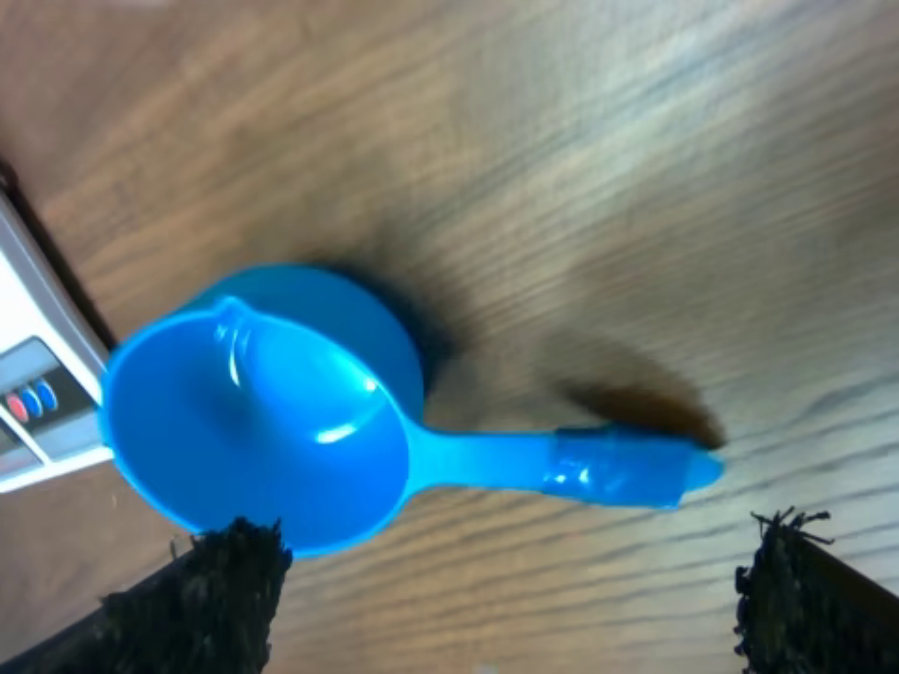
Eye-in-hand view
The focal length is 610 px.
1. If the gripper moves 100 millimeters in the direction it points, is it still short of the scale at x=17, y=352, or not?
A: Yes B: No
A
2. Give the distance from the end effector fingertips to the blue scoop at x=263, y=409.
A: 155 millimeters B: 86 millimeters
A
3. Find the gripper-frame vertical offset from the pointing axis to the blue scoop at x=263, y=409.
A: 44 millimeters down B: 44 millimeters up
A
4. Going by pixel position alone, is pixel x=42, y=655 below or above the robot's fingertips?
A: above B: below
B
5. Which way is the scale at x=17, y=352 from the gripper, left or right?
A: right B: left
B
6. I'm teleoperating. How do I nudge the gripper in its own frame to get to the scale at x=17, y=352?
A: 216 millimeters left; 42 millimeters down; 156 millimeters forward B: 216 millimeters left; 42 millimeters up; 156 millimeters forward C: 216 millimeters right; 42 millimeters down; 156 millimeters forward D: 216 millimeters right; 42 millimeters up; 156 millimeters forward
A
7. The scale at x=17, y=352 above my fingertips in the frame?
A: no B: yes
B
